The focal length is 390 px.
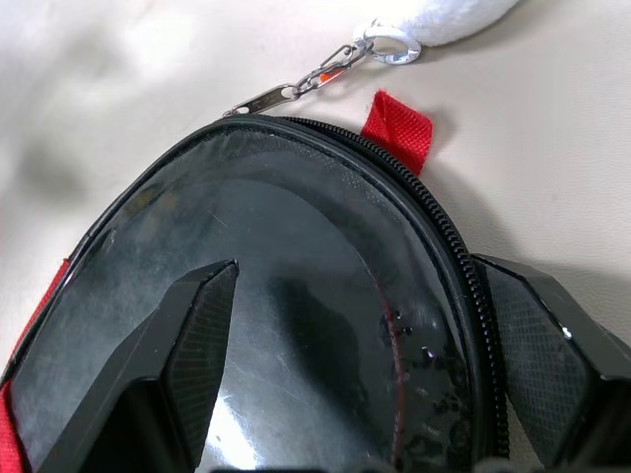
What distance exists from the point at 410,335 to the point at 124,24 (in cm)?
23.9

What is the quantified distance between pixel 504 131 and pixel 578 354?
0.068m

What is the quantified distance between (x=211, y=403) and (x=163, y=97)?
161 millimetres

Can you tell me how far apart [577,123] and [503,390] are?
0.073 meters

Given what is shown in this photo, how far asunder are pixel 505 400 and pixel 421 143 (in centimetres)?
6.9

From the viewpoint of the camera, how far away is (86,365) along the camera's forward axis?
0.138m

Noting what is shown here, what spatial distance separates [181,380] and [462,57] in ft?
0.384

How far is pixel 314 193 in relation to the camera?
11.4cm

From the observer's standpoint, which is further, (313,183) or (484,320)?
(313,183)

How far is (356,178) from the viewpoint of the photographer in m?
0.105

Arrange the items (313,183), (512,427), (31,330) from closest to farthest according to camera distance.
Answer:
(512,427) → (313,183) → (31,330)

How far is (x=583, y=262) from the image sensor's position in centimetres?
9.3

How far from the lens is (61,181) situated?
0.715ft

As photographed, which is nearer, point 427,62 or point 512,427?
point 512,427

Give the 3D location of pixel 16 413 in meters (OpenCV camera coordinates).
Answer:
(-0.118, 0.071, 0.153)

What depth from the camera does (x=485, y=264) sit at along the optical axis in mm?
87

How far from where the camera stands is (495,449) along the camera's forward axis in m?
0.076

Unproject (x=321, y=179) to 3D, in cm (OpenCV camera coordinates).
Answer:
(0.3, -1.6, 11.3)

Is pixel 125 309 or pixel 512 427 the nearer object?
pixel 512 427

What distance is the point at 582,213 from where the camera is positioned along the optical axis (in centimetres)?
9.7

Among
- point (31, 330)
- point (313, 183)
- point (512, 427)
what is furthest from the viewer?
point (31, 330)

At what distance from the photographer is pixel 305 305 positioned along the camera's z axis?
0.352 ft

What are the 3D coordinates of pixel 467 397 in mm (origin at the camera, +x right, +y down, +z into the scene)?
(32, 33, 79)
